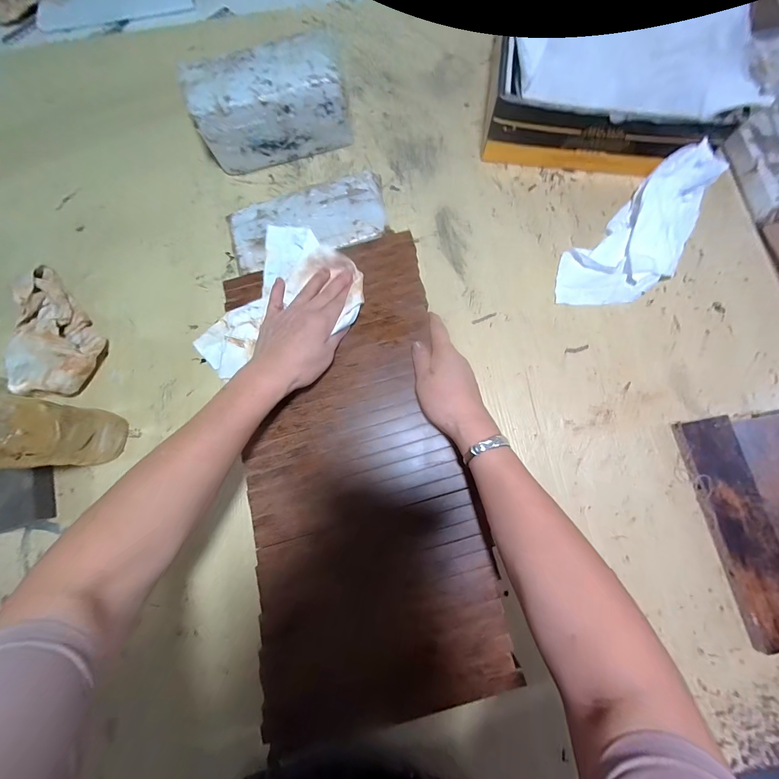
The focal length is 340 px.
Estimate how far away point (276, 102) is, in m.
0.442
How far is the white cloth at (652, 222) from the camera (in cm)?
45.3
